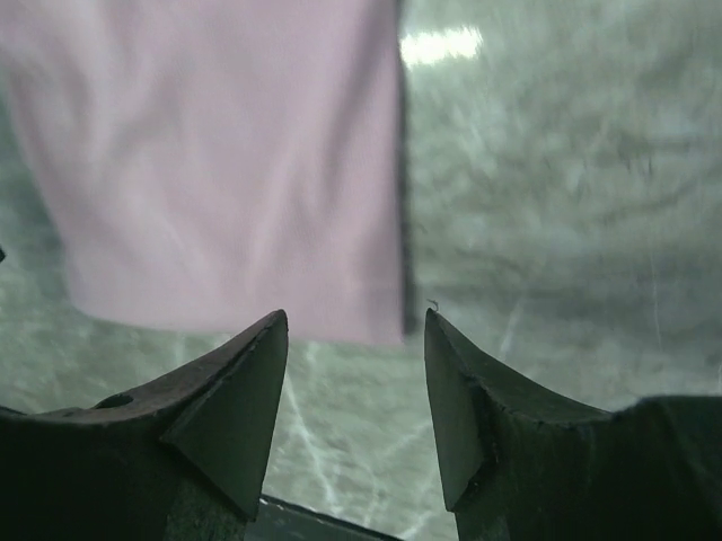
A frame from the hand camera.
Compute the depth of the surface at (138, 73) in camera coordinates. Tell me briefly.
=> 20.7 centimeters from the camera.
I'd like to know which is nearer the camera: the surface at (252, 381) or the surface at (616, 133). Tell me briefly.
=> Pretty sure it's the surface at (252, 381).
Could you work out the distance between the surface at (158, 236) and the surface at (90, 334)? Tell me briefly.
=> About 11.2 centimeters, straight-line.
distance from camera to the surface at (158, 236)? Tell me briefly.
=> Looks like 23.7 centimeters.
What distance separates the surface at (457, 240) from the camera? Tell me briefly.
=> Estimated at 17.1 centimeters.
